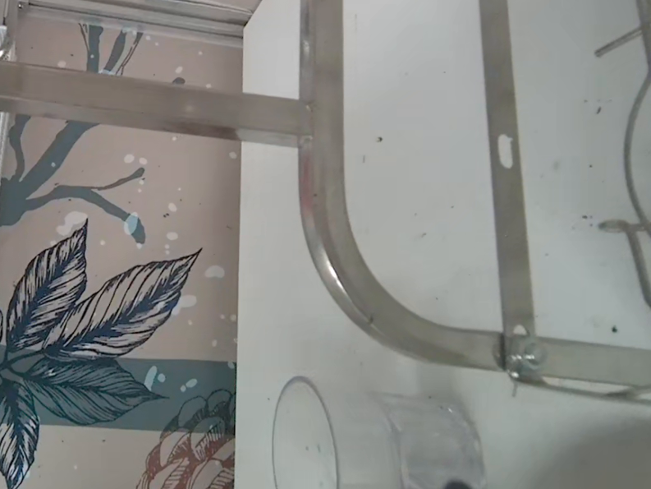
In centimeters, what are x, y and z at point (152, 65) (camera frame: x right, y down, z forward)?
(-25.0, -24.5, 76.2)

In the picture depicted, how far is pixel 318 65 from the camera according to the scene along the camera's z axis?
19.5cm

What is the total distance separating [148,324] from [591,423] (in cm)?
55.1

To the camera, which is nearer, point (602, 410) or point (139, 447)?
point (602, 410)

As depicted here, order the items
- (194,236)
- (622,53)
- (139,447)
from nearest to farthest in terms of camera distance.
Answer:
(622,53) < (139,447) < (194,236)

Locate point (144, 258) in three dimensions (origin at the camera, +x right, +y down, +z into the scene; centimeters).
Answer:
(-24.6, 1.9, 72.8)

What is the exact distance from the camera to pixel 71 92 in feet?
0.510

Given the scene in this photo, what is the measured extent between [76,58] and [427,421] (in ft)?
2.097

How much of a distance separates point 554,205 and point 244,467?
0.477 m

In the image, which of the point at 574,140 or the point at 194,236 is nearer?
the point at 574,140

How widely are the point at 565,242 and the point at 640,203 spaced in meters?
0.038

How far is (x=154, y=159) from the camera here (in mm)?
749

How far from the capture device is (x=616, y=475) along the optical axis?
279mm

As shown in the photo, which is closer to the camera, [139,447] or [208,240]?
[139,447]

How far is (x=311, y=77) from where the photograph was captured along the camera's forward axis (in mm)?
194

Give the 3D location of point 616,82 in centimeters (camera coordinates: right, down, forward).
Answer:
(11.9, -6.7, 28.3)

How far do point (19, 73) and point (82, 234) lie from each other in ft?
1.947

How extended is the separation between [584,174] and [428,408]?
0.139 meters

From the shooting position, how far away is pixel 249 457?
25.18 inches

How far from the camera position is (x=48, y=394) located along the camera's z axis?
2.139 ft

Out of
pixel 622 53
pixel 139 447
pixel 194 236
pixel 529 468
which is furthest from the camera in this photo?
pixel 194 236

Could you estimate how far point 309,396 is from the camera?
1.082 ft

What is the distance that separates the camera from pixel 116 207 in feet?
2.351
